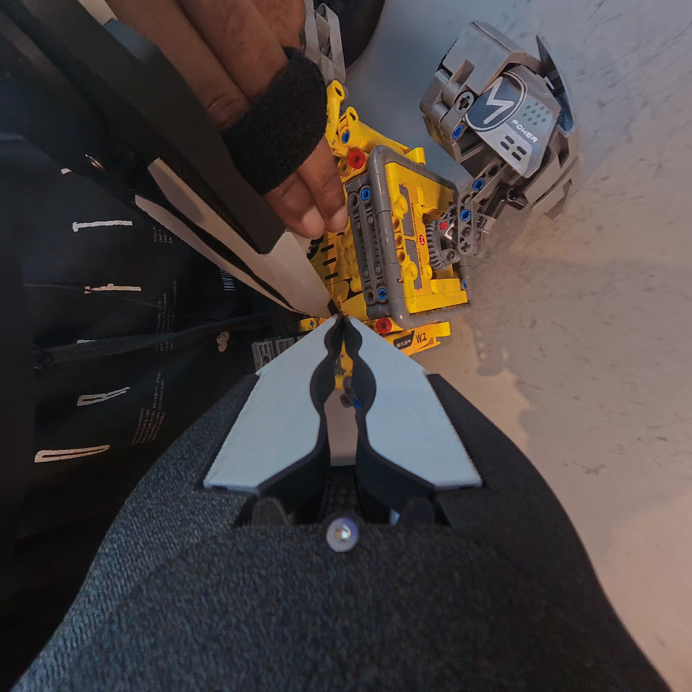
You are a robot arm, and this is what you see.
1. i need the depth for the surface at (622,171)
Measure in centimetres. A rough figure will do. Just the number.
15
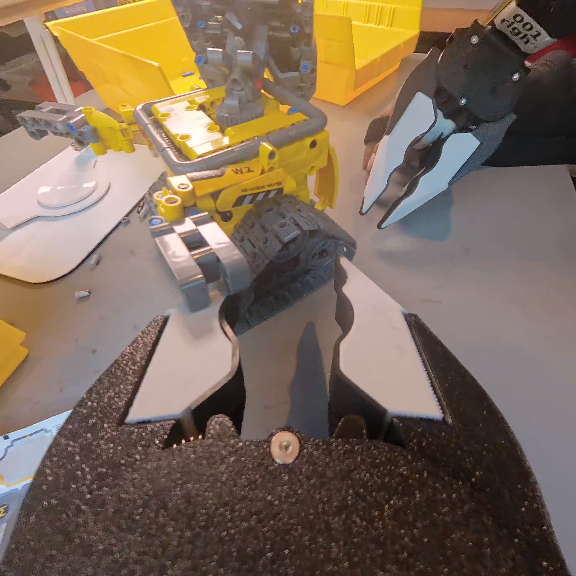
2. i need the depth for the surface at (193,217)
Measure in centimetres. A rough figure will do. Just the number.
11
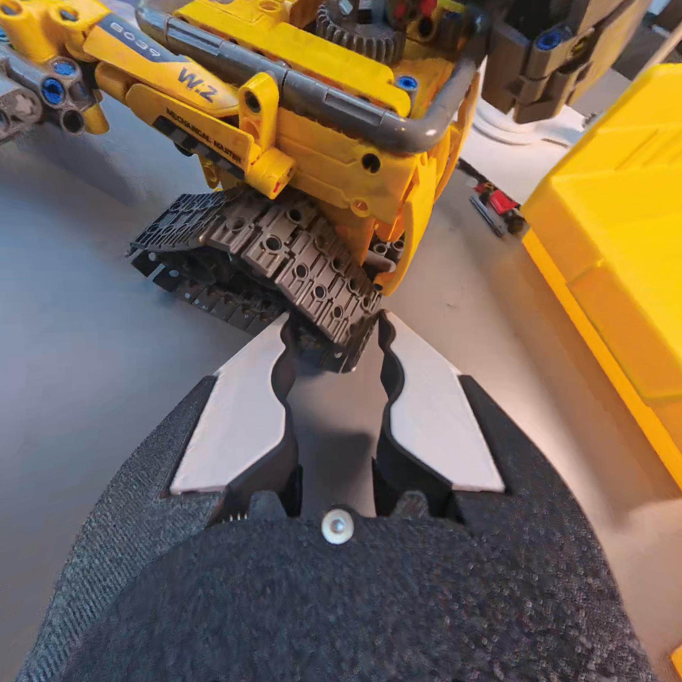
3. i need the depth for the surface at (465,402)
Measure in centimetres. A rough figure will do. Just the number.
8
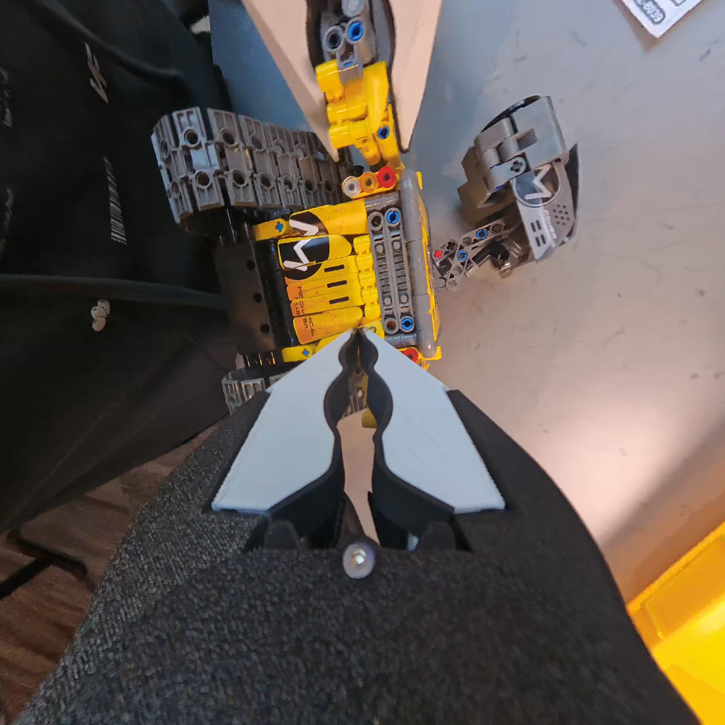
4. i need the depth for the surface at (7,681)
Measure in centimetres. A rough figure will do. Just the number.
218
